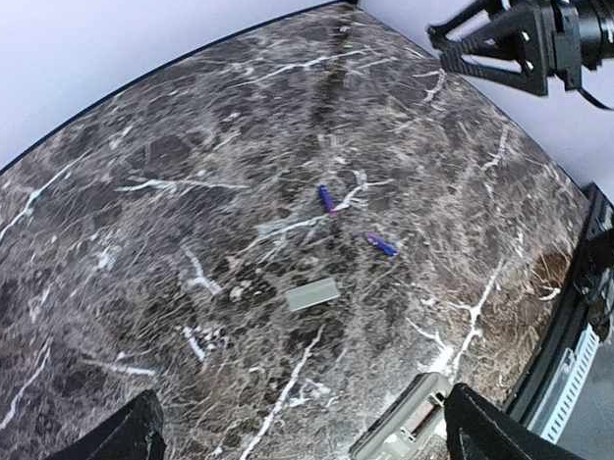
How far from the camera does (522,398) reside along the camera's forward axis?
1.110 feet

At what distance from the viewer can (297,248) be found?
38.3 centimetres

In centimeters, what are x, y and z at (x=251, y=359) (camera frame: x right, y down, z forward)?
(-5.5, 13.1, 32.2)

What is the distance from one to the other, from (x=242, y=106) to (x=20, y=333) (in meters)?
0.428

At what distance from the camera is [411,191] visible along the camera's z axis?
0.445 metres

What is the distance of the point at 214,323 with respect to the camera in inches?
13.06

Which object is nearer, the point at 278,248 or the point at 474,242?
the point at 278,248

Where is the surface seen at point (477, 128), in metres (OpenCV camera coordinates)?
(0.308, -0.182, 0.535)

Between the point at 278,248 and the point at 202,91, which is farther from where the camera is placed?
the point at 202,91

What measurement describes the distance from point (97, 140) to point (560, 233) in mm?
748

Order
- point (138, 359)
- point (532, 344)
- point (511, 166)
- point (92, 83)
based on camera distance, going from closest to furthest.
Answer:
point (138, 359), point (532, 344), point (92, 83), point (511, 166)

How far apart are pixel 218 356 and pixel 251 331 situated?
0.043 metres

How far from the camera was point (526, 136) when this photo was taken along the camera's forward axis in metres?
0.561

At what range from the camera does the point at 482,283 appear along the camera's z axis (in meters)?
0.401

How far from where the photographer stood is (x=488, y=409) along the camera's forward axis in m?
0.072

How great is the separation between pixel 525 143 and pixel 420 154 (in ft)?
0.889

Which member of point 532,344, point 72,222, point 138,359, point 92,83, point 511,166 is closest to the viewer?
point 138,359

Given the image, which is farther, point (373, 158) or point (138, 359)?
point (373, 158)

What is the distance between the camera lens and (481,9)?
0.679ft

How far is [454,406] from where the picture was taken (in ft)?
0.284

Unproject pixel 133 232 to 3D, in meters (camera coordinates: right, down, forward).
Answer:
(-0.203, 0.003, 0.358)

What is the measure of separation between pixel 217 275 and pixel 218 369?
101mm

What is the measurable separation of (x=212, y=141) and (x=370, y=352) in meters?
0.329
